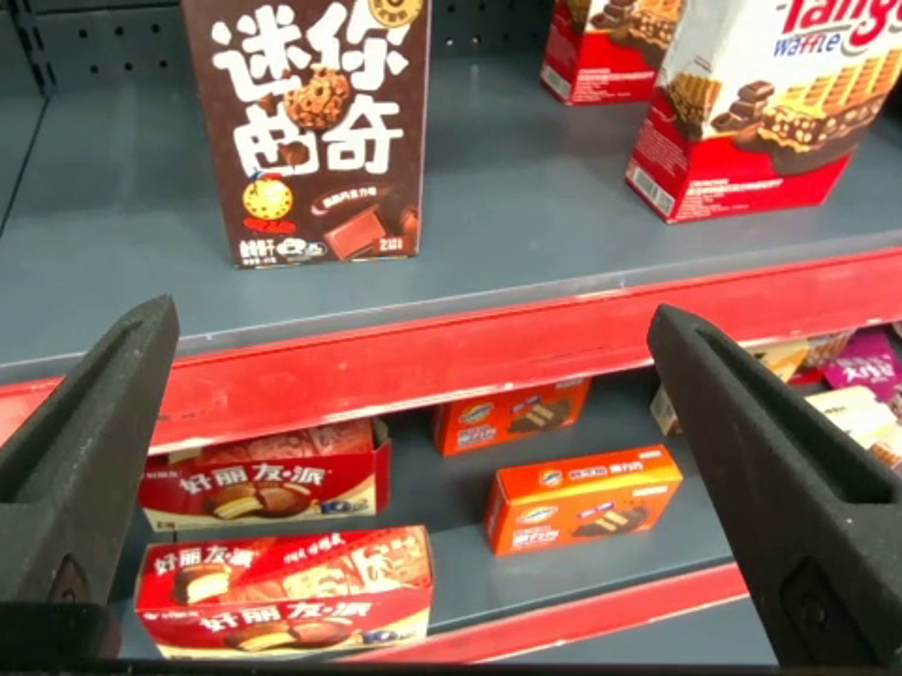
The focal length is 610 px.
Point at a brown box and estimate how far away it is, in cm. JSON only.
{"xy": [309, 64], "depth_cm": 23.3}
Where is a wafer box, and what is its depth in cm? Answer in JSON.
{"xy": [780, 66], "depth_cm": 26.9}
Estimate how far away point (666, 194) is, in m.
0.316
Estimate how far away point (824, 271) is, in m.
0.300
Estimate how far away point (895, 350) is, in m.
0.750
